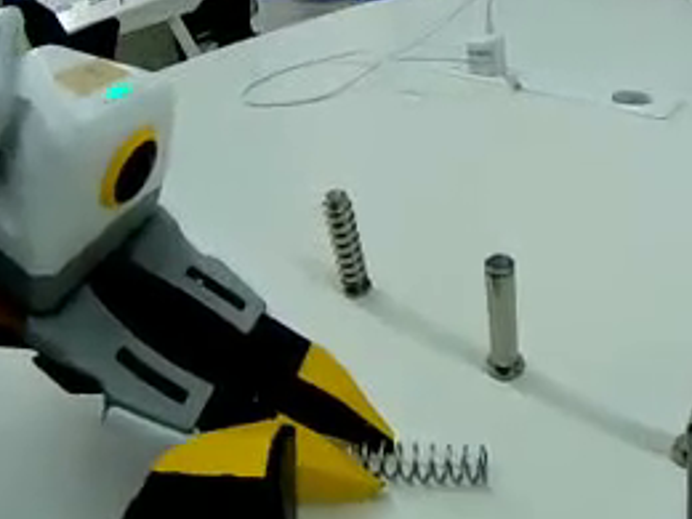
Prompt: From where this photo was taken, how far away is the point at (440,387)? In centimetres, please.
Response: Around 23.9 centimetres.

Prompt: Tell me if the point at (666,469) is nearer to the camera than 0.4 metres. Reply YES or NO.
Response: YES

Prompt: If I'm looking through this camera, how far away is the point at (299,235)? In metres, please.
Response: About 0.366 metres from the camera.

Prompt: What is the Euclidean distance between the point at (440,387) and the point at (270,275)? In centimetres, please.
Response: About 13.5 centimetres apart.

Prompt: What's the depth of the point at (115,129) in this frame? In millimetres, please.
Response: I'd say 149 millimetres.

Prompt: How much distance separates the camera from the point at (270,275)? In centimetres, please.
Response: About 33.4 centimetres.

